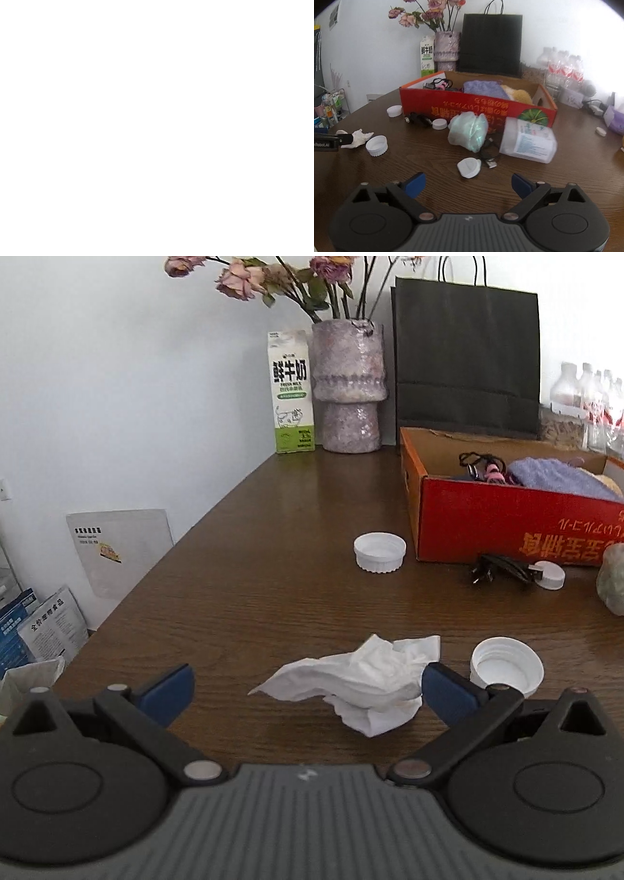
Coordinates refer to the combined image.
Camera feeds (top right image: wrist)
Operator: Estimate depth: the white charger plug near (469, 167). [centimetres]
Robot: About 18.5 centimetres.
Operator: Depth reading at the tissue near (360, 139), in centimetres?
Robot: About 22.3 centimetres.
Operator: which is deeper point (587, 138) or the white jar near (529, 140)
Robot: Point (587, 138), by depth.
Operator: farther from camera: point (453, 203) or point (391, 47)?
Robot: Point (391, 47) is further away.
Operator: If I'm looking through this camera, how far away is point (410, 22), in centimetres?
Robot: I'd estimate 42.6 centimetres.
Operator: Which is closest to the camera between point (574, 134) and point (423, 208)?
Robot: The nearer one is point (423, 208).
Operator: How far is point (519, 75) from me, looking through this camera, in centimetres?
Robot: Estimated at 52.2 centimetres.
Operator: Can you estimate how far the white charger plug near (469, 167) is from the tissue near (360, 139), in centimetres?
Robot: About 22.1 centimetres.
